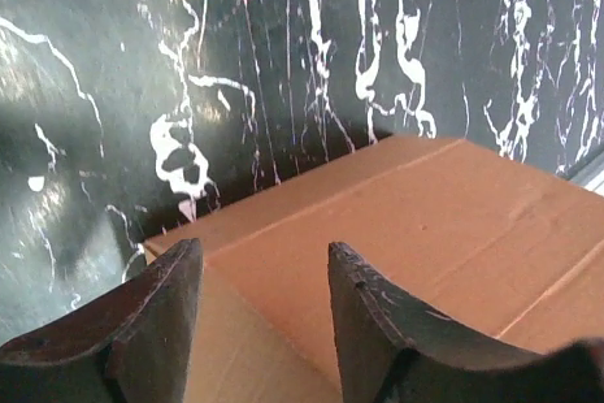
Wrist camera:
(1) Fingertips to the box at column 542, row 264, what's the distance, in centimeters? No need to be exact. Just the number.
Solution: 13
